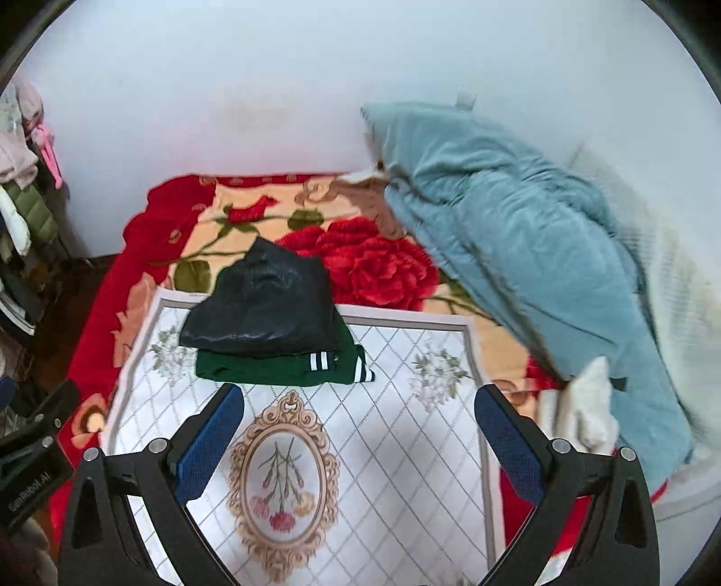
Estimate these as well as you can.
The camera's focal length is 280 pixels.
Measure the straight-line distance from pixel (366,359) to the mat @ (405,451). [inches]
7.8 in
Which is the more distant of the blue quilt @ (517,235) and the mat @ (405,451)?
the blue quilt
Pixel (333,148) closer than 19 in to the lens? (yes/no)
no
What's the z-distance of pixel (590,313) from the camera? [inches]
18.0 in
